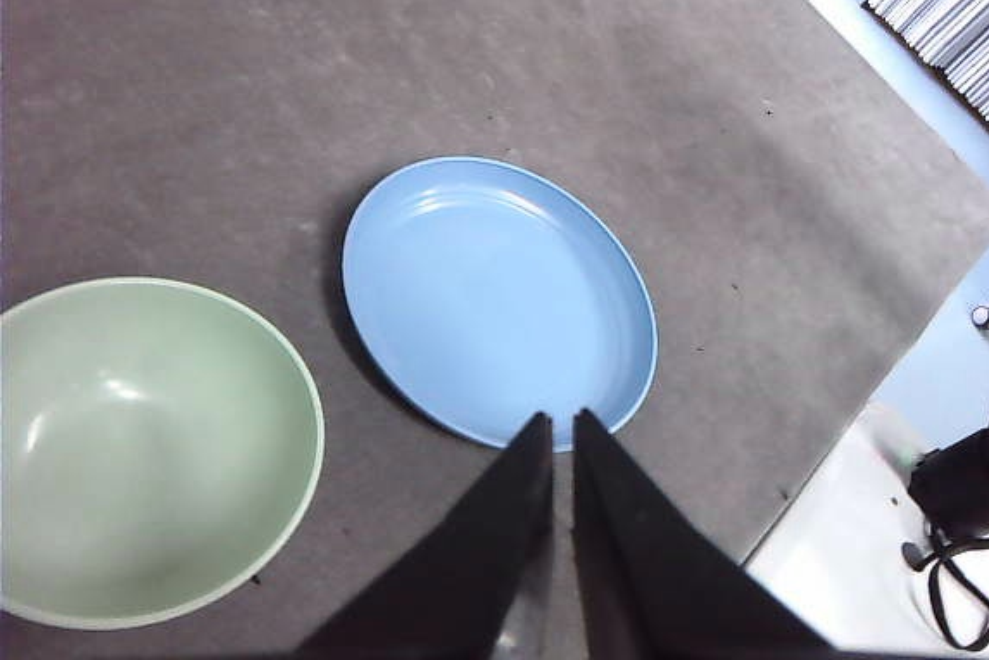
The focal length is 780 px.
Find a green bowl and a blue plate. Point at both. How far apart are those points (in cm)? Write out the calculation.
Green bowl: pixel (163, 410), depth ≈ 35.7 cm
Blue plate: pixel (501, 304), depth ≈ 48.0 cm
Difference in the image plane ≈ 14.8 cm
Depth difference = 48.0 − 35.7 = 12.3 cm
Distance = √(difference in the image plane² + depth difference²) = √(14.8² + 12.3²) = 19.2 cm
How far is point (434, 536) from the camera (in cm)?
8.5
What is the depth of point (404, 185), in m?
0.477
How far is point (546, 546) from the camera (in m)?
0.107
